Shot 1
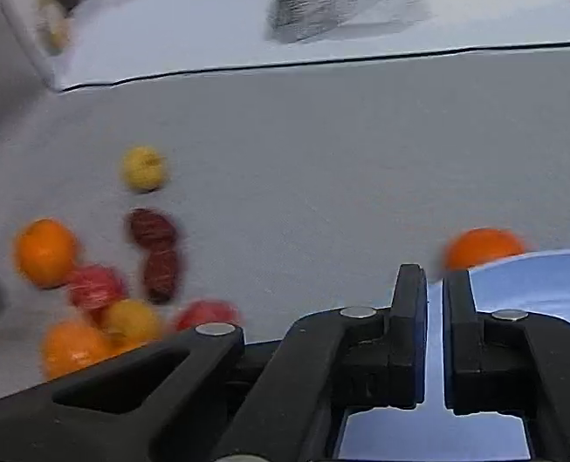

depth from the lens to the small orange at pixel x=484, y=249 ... 292mm
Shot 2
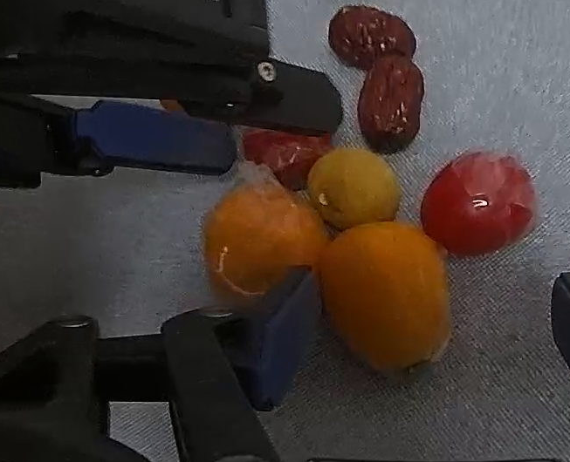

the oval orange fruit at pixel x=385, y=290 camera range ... 169mm
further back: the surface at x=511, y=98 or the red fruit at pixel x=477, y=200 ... the surface at x=511, y=98
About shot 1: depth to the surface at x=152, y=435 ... 71mm
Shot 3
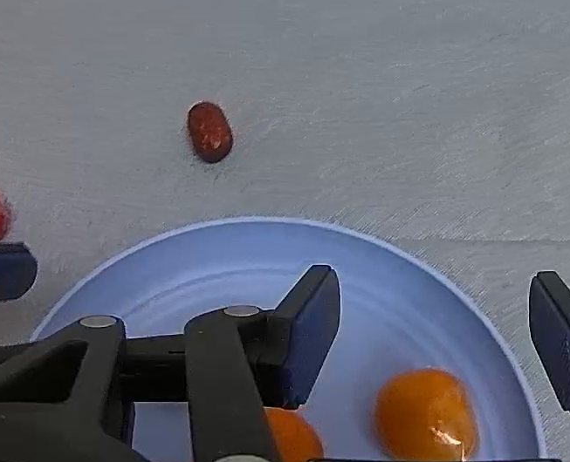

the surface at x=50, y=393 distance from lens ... 88mm
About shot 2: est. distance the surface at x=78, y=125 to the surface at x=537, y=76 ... 153mm
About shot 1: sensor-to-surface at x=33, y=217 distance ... 414mm
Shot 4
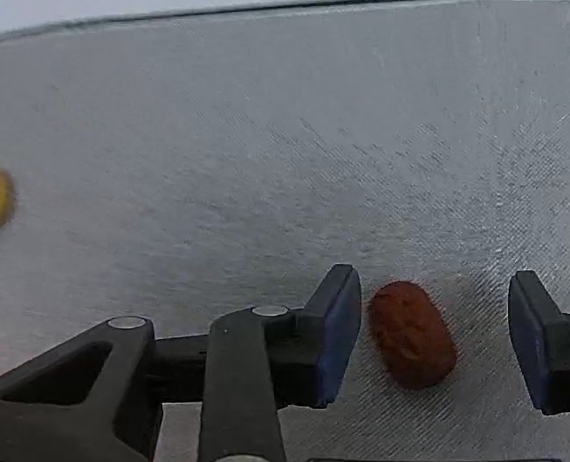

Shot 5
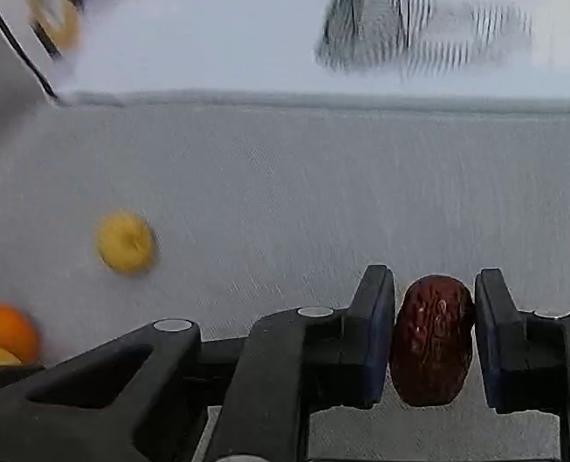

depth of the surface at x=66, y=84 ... 424mm
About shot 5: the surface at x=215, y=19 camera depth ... 418mm
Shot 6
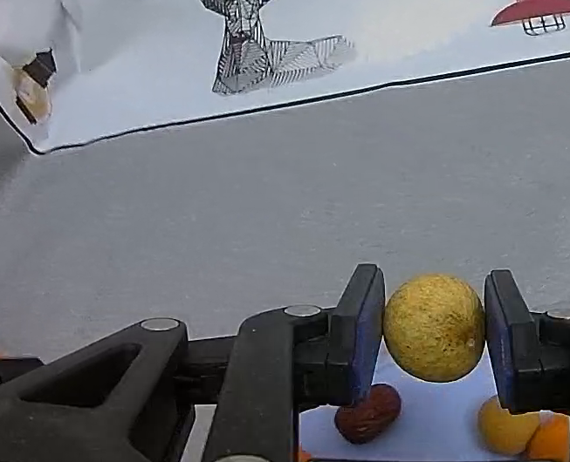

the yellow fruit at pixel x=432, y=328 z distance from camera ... 127mm
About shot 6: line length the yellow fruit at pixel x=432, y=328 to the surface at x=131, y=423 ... 71mm
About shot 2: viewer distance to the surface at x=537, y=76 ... 211mm
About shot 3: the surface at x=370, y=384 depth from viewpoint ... 252mm
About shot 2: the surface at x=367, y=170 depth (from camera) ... 199mm
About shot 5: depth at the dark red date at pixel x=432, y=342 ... 124mm
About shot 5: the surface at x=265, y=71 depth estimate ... 377mm
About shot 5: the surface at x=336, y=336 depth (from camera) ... 108mm
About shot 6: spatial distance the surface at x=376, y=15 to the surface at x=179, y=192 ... 222mm
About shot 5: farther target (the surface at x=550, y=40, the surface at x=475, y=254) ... the surface at x=550, y=40
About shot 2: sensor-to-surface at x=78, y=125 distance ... 181mm
